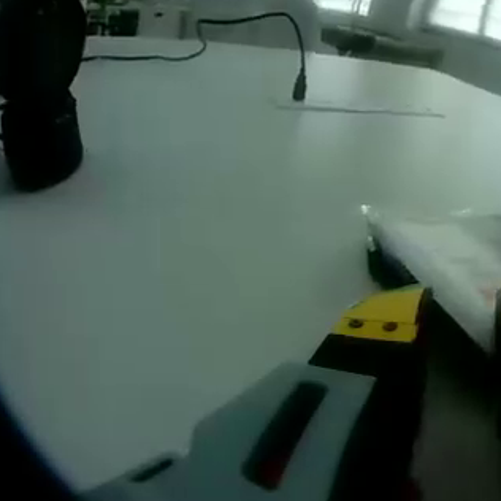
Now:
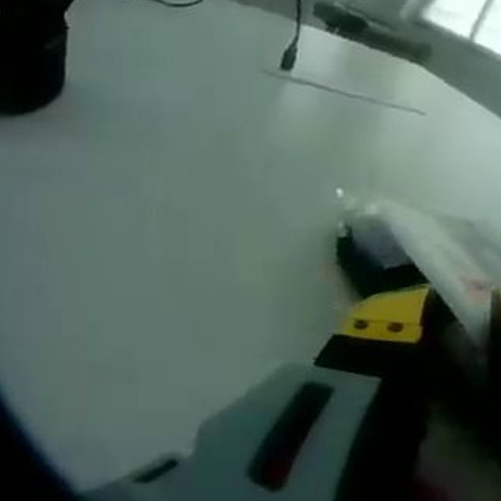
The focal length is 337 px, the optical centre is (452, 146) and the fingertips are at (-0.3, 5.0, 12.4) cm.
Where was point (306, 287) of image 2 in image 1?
[335, 298]
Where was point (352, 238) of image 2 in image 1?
[381, 251]
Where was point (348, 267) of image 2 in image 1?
[378, 277]
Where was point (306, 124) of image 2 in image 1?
[327, 148]
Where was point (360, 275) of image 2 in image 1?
[393, 283]
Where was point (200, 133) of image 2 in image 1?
[221, 176]
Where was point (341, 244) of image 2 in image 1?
[372, 258]
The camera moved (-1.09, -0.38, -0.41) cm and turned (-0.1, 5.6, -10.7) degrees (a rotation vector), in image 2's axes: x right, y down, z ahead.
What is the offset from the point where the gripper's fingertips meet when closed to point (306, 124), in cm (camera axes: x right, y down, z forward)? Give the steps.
Same point in image 1: (327, 148)
Lens distortion: too large to triangulate
Depth ≈ 33.2 cm
Right of the camera ≈ -15.4 cm
Down from the camera ≈ -2.3 cm
Offset = (right, down, depth) - fingertips = (-15.4, -2.3, 33.2) - (-0.3, 5.0, 12.4) = (-15.1, -7.3, 20.8) cm
Between the fingers? no
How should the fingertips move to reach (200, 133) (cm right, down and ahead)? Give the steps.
Same point in image 1: (221, 176)
Lens distortion: too large to triangulate
Depth ≈ 21.6 cm
Right of the camera ≈ -20.4 cm
Down from the camera ≈ -1.0 cm
Offset = (right, down, depth) - fingertips = (-20.4, -1.0, 21.6) - (-0.3, 5.0, 12.4) = (-20.1, -6.0, 9.2) cm
Between the fingers? no
